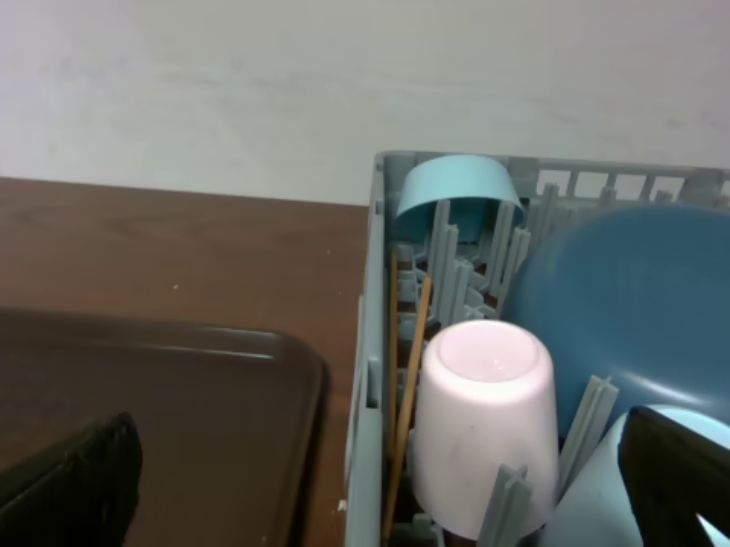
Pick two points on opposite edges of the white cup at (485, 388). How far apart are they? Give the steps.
True size ≈ 8.1 cm
Edges: (485, 321), (485, 508)
Size in the image = 508 − 321 = 187 px
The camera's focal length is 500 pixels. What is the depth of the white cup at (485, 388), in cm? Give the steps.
Distance from the camera = focal length × true size / size in the image = 500 × 8.1 / 187 = 21.7 cm
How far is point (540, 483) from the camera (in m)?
0.212
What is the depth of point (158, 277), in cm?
45.5
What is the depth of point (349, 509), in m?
0.160
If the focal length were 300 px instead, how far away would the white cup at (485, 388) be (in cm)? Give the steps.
Distance from the camera = focal length × true size / size in the image = 300 × 8.1 / 187 = 13.0 cm
